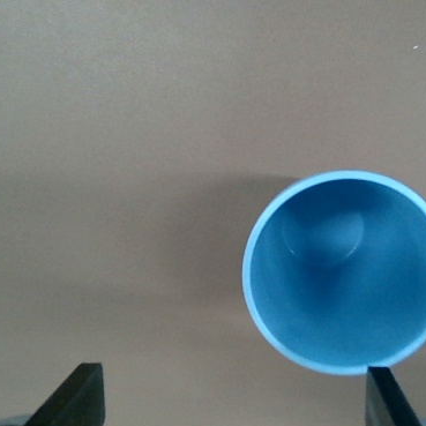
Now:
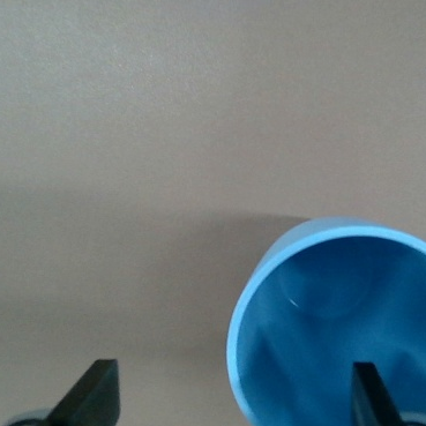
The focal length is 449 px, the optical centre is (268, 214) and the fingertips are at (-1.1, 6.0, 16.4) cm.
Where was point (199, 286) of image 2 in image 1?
[209, 241]
